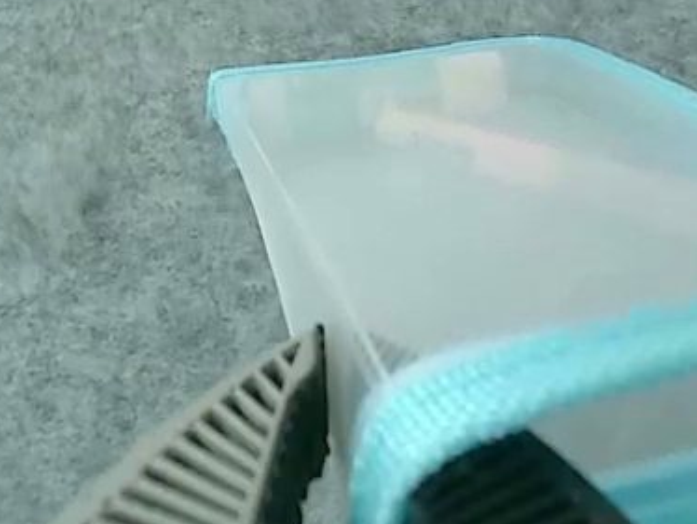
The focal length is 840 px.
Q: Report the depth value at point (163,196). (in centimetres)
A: 27.3 cm
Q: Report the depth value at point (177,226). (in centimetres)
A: 26.7 cm
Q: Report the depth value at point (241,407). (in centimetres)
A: 11.1 cm
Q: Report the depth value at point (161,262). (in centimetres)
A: 26.1 cm
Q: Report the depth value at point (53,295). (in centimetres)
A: 25.7 cm
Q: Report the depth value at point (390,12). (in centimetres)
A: 31.2 cm
